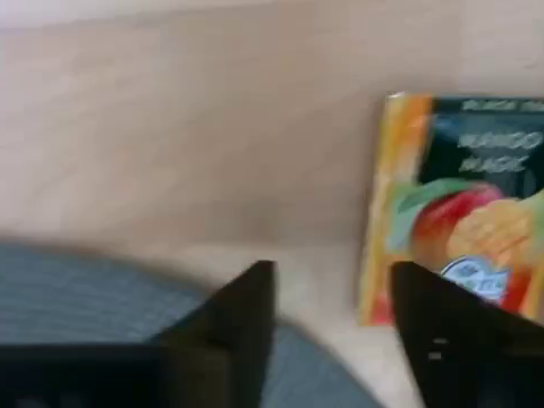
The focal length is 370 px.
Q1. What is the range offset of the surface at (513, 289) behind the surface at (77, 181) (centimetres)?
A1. The gap is 2.3 centimeters.

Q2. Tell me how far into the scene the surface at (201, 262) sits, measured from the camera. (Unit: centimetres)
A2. 11.3 centimeters or so.

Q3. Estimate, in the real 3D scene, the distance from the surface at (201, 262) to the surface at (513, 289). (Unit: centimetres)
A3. That's roughly 10.7 centimeters.

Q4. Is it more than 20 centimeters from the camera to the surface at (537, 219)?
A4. No.

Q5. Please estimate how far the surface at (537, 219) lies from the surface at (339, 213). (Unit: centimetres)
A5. Roughly 6.4 centimeters.

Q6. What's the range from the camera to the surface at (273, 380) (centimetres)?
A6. It's 13.8 centimeters away.

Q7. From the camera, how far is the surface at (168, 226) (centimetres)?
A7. It's 10.7 centimeters away.

